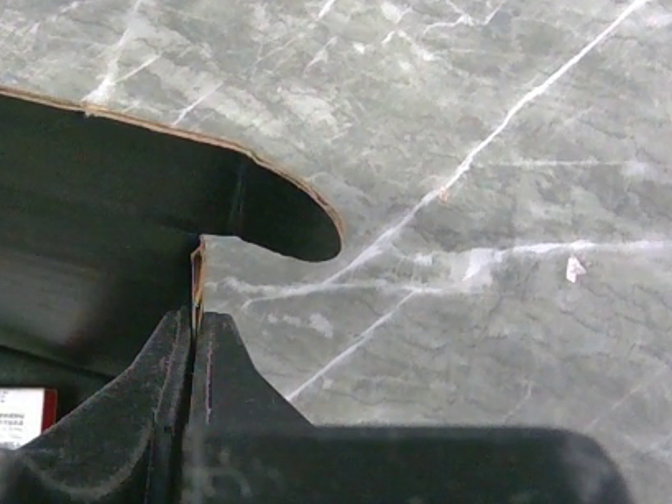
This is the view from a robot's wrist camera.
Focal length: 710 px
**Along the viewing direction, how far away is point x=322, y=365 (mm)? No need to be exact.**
231mm

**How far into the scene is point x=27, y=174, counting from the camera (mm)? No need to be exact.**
127mm

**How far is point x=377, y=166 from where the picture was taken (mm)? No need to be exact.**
249mm

